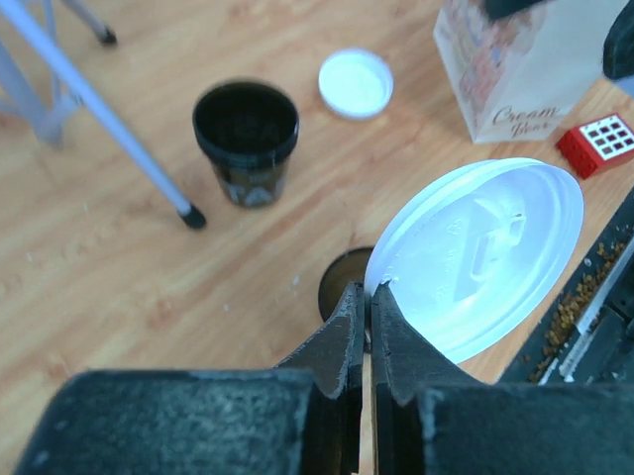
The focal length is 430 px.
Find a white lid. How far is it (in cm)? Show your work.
Pixel: (355, 74)
Endpoints: (319, 84), (392, 84)
Size in pixels = 392 − 319 = 73 px
Physical size ≈ 9.3 cm
Distance from the camera = focal length × physical size ÷ size in pixels = 430 × 9.3 ÷ 73 = 54.8 cm
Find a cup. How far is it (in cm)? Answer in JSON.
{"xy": [244, 111], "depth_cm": 41.3}
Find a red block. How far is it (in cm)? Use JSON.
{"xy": [600, 143], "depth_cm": 55.3}
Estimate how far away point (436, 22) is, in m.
0.626
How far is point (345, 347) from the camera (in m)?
0.090
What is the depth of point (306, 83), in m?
0.547
